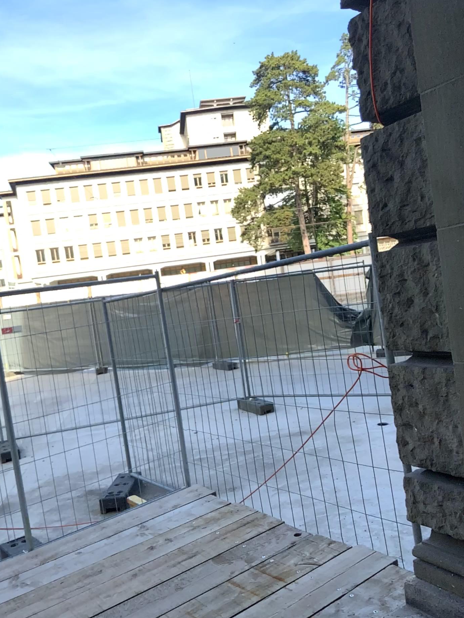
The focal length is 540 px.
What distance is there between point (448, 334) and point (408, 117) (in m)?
0.88

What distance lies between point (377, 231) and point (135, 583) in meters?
2.27

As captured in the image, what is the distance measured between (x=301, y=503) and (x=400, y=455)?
2.23 m

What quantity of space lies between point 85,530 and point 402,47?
3.50 metres

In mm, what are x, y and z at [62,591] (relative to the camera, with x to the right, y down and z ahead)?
(-938, 1566, 2991)

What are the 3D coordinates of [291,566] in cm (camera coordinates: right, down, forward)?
(32, 139, 290)

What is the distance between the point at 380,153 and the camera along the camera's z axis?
2.24m

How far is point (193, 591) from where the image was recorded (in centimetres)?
280

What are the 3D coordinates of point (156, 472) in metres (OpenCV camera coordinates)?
(-0.70, 1.52, 4.99)

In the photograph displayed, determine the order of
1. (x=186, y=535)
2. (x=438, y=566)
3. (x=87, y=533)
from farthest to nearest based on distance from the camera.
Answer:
(x=87, y=533)
(x=186, y=535)
(x=438, y=566)

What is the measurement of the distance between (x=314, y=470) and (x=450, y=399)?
9.73ft

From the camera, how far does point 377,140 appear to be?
2249 mm

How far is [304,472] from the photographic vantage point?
486 centimetres

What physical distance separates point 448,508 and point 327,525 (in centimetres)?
193

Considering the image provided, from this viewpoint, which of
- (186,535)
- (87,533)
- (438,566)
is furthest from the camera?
(87,533)

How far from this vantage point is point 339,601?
2.53 metres

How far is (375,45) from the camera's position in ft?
7.35

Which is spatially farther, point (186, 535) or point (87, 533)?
point (87, 533)

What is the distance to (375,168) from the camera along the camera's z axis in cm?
227

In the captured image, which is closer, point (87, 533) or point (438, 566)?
point (438, 566)

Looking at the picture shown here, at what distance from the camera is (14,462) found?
373 cm

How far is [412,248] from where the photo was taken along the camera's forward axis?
7.19ft
